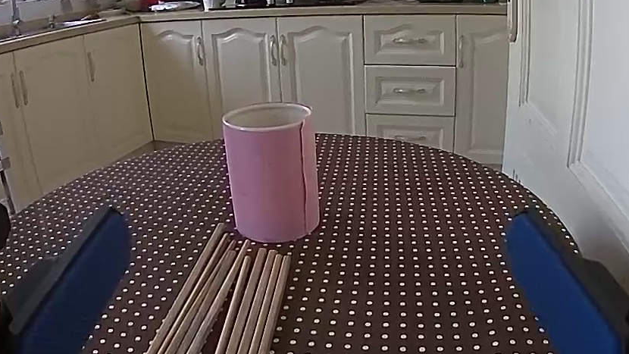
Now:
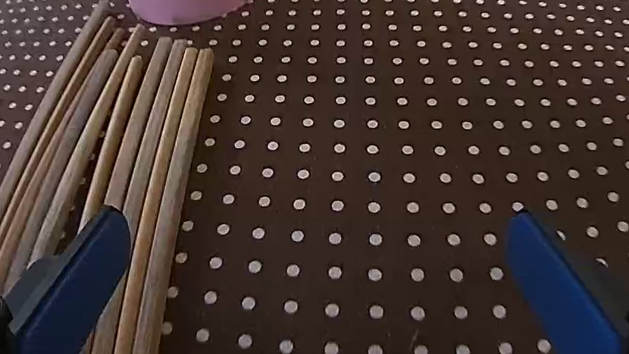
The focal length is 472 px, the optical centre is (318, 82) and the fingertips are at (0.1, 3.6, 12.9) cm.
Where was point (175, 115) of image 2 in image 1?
[272, 290]
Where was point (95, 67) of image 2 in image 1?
[221, 262]
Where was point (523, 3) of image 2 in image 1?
[493, 240]
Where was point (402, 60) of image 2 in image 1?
[405, 270]
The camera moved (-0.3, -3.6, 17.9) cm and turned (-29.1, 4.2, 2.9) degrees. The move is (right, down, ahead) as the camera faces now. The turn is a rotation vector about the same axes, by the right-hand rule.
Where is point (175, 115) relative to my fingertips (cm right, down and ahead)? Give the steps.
Match in image 1: (272, 290)
Lens distortion: too large to triangulate
Estimated depth ~ 16.8 cm
Right of the camera ~ -5.3 cm
Down from the camera ~ 1.2 cm
Offset = (right, down, depth) - fingertips = (-5.3, 1.2, 16.8) - (0.1, 3.6, 12.9) = (-5.4, -2.4, 3.9) cm
Between the fingers? no
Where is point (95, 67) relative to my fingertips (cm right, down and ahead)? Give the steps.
Match in image 1: (221, 262)
Lens distortion: too large to triangulate
Estimated depth ~ 19.2 cm
Right of the camera ~ -9.8 cm
Down from the camera ~ -0.7 cm
Offset = (right, down, depth) - fingertips = (-9.8, -0.7, 19.2) - (0.1, 3.6, 12.9) = (-9.9, -4.3, 6.3) cm
Between the fingers? no
